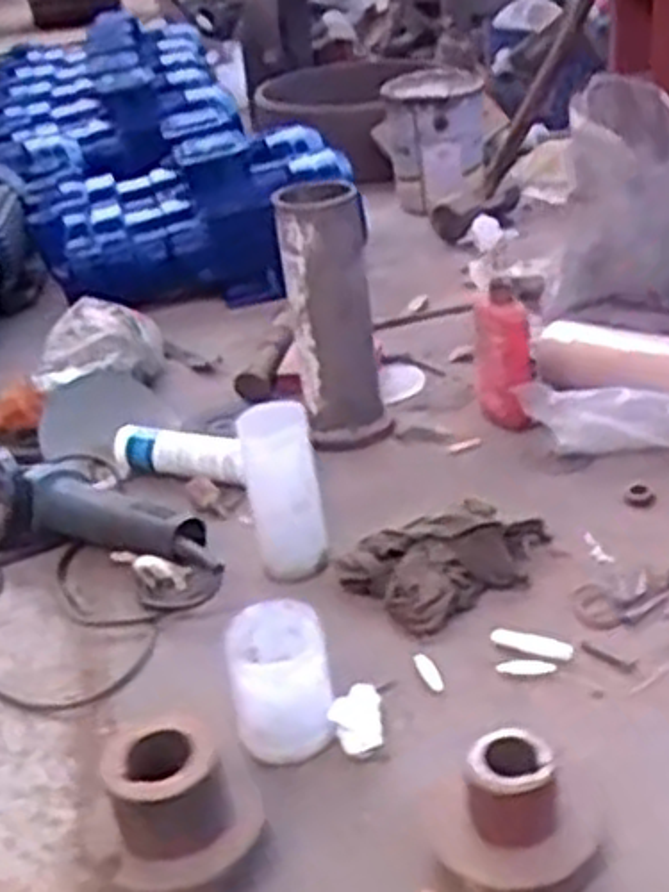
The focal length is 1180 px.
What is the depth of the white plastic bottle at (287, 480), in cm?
111.9
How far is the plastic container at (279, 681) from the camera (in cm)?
92.5
